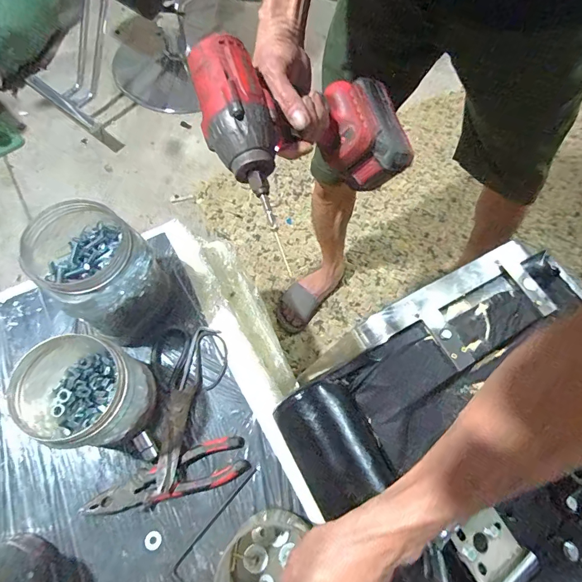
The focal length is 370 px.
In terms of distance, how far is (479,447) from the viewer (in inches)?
10.07

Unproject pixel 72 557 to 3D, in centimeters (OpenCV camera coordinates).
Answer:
(-26.5, 32.3, 44.6)

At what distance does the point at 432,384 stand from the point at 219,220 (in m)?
0.857

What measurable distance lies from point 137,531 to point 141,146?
1225mm

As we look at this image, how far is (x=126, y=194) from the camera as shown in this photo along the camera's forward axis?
47.60 inches

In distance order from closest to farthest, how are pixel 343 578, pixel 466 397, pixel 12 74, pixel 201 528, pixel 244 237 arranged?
pixel 343 578, pixel 201 528, pixel 466 397, pixel 244 237, pixel 12 74

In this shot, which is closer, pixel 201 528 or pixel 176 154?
pixel 201 528

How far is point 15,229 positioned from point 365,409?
4.082 feet

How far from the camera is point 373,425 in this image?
19.33 inches

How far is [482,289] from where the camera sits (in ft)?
1.898

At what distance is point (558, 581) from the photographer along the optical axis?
0.441m

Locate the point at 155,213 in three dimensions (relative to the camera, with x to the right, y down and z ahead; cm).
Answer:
(-44.1, -25.4, 120.0)

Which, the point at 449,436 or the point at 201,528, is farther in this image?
the point at 201,528

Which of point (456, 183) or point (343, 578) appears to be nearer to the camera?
point (343, 578)

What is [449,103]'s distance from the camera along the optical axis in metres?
1.453

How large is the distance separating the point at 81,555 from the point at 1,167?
1.272m

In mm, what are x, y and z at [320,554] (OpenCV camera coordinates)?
(22, 201, 281)

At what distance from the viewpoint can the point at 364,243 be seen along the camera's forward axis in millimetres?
1176

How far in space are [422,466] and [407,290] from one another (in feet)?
2.961

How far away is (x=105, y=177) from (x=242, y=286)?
801 millimetres

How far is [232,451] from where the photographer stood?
495mm

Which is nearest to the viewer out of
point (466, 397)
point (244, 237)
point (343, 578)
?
point (343, 578)

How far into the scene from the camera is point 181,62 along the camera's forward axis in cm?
140.4
